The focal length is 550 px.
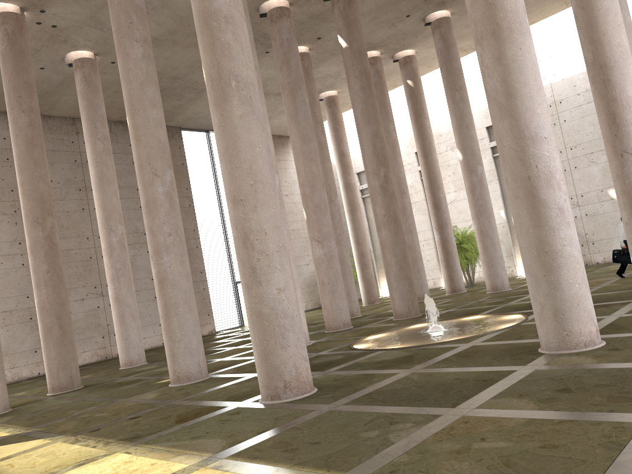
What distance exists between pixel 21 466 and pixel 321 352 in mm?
6685

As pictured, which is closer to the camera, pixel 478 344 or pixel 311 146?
pixel 478 344

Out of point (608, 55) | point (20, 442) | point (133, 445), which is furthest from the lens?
point (608, 55)

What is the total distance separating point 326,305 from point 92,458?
412 inches

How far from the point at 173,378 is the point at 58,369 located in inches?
177

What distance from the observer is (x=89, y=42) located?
17695 millimetres

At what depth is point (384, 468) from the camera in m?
4.46

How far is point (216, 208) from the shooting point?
94.2 ft

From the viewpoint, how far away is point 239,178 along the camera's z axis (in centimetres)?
806

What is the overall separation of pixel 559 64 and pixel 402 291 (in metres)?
14.5

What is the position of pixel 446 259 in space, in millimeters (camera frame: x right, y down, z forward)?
(5418, 935, 22719)

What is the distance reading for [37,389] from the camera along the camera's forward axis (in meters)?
16.2

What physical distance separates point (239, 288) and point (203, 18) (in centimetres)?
2086

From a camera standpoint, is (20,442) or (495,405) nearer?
(495,405)

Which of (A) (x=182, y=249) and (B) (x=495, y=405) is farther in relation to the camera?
(A) (x=182, y=249)

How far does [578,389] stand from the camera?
223 inches

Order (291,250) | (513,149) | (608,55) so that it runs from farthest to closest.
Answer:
(291,250), (608,55), (513,149)

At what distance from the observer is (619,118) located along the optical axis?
10318 mm

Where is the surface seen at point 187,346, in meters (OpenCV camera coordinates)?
(-2.69, 2.29, 11.43)

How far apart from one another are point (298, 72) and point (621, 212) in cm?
1036

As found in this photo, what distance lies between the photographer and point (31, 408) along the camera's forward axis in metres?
12.1

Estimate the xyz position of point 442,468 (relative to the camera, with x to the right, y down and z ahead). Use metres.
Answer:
(0.98, 1.79, 4.23)

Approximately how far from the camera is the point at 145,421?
27.0 feet
